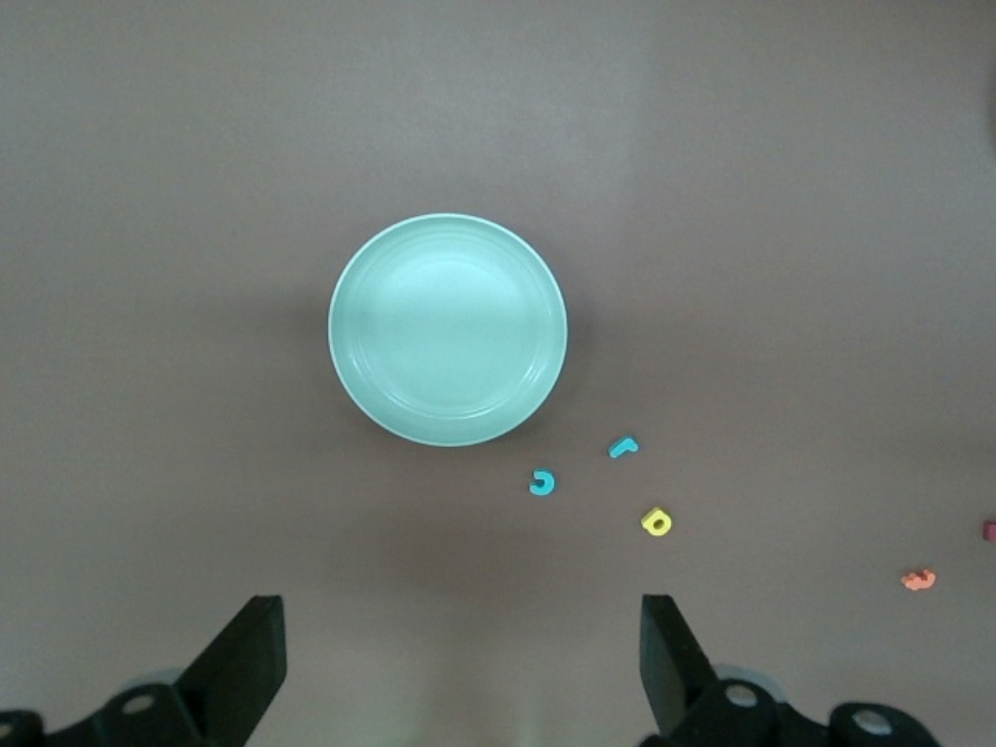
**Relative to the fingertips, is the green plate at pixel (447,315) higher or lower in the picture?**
higher

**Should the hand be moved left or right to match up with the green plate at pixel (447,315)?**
left

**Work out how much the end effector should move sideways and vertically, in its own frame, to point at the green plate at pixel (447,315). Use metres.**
0.04 metres left and 0.09 metres up

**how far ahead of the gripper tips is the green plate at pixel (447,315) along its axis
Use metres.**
~0.36 metres

